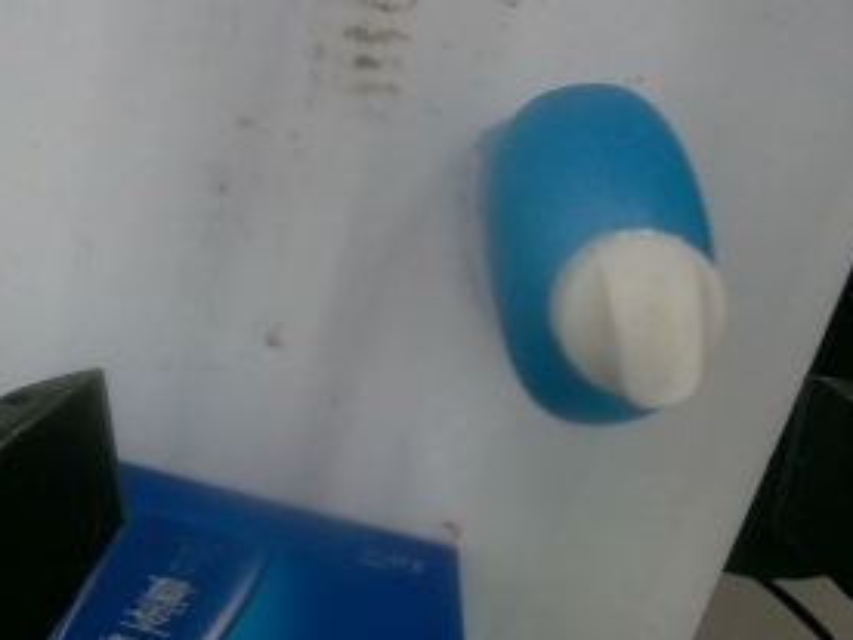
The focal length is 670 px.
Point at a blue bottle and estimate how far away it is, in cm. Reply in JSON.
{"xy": [604, 282], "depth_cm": 12.9}
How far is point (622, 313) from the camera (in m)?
0.13
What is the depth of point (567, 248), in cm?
14.2
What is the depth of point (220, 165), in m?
0.31
